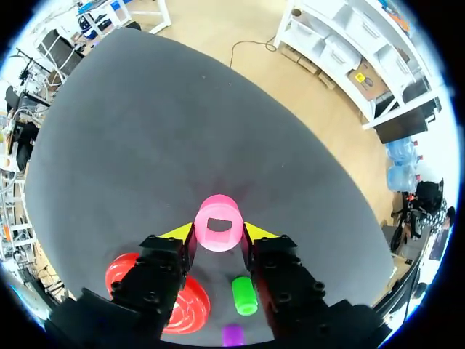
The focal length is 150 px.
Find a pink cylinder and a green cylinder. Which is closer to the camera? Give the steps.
Pink cylinder: pixel (220, 207), depth: about 10.8 cm
Green cylinder: pixel (244, 296), depth: about 12.9 cm
Depths: 10.8 < 12.9
Closer to the camera: pink cylinder
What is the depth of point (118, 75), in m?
0.182
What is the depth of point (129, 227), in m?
0.168
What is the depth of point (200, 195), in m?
0.172
